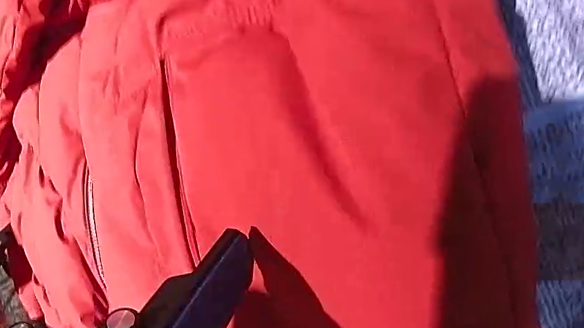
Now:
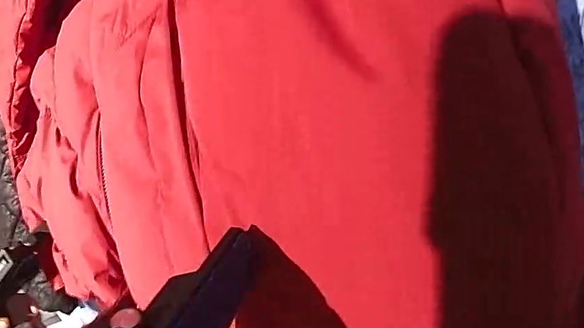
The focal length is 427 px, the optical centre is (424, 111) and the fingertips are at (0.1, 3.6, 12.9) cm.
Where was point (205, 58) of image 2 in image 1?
[200, 149]
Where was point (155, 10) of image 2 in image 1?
[148, 85]
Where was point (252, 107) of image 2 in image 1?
[249, 211]
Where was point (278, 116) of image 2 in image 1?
[274, 225]
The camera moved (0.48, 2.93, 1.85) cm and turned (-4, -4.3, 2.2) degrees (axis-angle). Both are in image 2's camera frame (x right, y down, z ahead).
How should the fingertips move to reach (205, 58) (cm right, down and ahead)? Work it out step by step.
In image 1: (200, 149)
Lens distortion: too large to triangulate
Depth ≈ 14.0 cm
Right of the camera ≈ -8.0 cm
Down from the camera ≈ -1.9 cm
Offset = (right, down, depth) − fingertips = (-8.0, -1.9, 14.0) − (0.1, 3.6, 12.9) = (-8.1, -5.5, 1.1) cm
Between the fingers? no
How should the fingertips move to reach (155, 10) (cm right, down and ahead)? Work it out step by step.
In image 1: (148, 85)
Lens distortion: too large to triangulate
Depth ≈ 17.4 cm
Right of the camera ≈ -13.1 cm
Down from the camera ≈ -5.0 cm
Offset = (right, down, depth) − fingertips = (-13.1, -5.0, 17.4) − (0.1, 3.6, 12.9) = (-13.2, -8.6, 4.5) cm
Between the fingers? no
